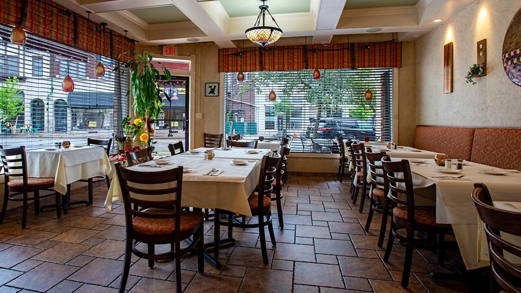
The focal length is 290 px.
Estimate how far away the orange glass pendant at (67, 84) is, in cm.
435.5
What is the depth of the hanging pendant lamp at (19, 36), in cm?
313.3
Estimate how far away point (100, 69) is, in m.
4.699
